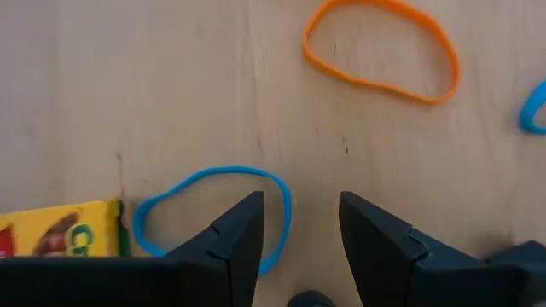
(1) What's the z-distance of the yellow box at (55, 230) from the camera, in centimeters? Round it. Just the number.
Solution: 11
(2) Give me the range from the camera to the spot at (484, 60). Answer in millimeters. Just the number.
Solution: 120
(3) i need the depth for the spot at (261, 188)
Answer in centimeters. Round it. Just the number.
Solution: 12
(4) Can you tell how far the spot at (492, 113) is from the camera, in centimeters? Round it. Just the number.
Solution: 12
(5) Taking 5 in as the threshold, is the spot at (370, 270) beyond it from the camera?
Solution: Nope
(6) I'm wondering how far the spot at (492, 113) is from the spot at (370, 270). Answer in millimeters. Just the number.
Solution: 94
